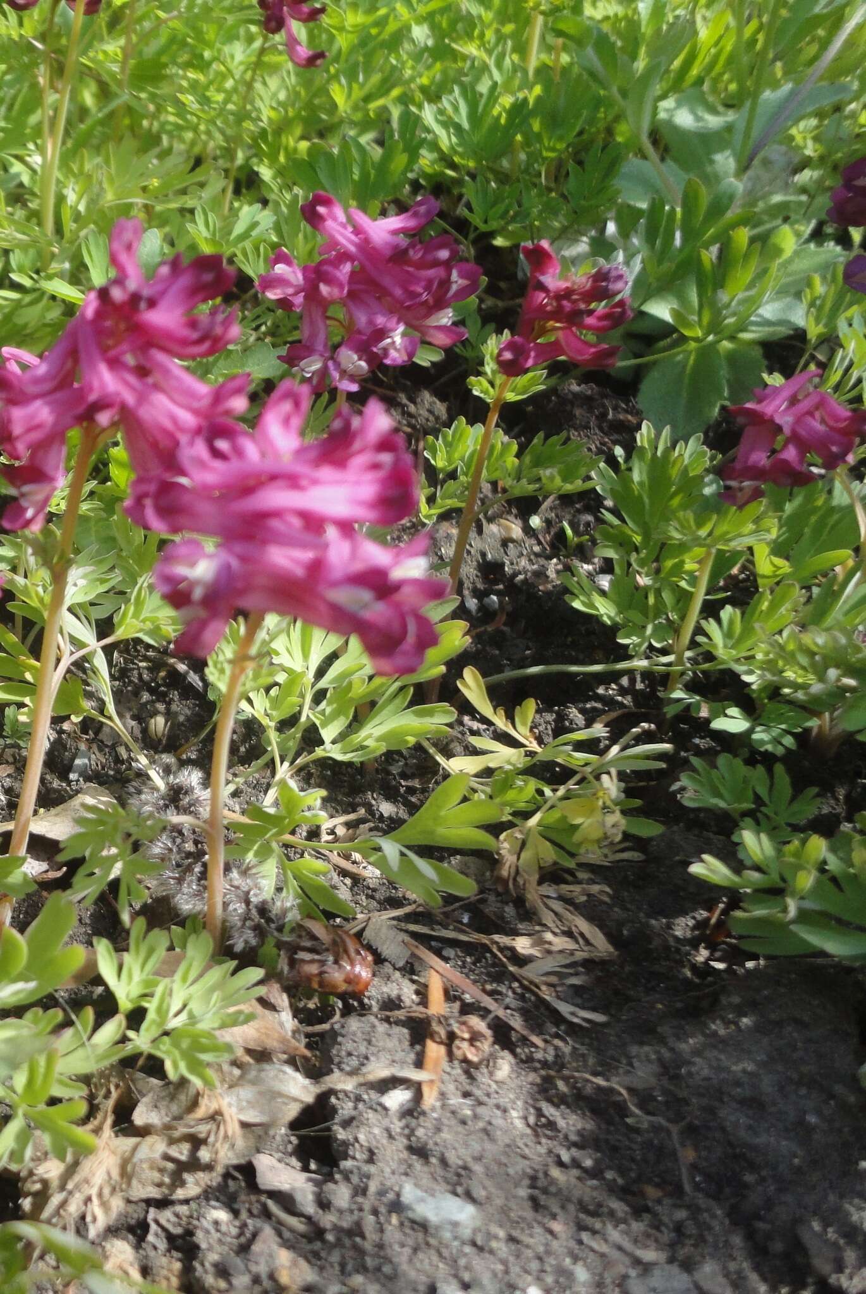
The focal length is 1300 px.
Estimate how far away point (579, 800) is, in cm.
27.9
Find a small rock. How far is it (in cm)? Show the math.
Position in the image: (438, 1210)
Opposite edges: (400, 1197), (476, 1224)
Size in pixels = sqrt((476 - 400)^2 + (1224 - 1197)^2) = 81 px
True size ≈ 1.4 cm
Distance from the camera = focal length * true size / size in pixels = 1300 * 1.4 / 81 = 22.5 cm
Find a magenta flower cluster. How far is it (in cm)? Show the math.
Position in the image: (295, 529)
Opposite edges: (140, 477), (445, 584)
Size in pixels = sqrt((445 - 140)^2 + (584 - 477)^2) = 323 px
True size ≈ 4.6 cm
Distance from the camera = focal length * true size / size in pixels = 1300 * 4.6 / 323 = 18.5 cm
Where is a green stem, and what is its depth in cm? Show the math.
Position in the image: (220, 778)
Opposite edges: (215, 951), (251, 615)
Size in pixels = sqrt((251 - 215)^2 + (951 - 615)^2) = 338 px
True size ≈ 5.8 cm
Distance from the camera = focal length * true size / size in pixels = 1300 * 5.8 / 338 = 22.3 cm
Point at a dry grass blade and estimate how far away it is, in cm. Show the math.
Position in the image: (470, 990)
Opposite edges: (405, 941), (543, 1046)
Size in pixels = sqrt((543 - 405)^2 + (1046 - 941)^2) = 173 px
True size ≈ 3.5 cm
Distance from the camera = focal length * true size / size in pixels = 1300 * 3.5 / 173 = 26.3 cm
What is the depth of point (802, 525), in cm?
32.6
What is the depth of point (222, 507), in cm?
18.6
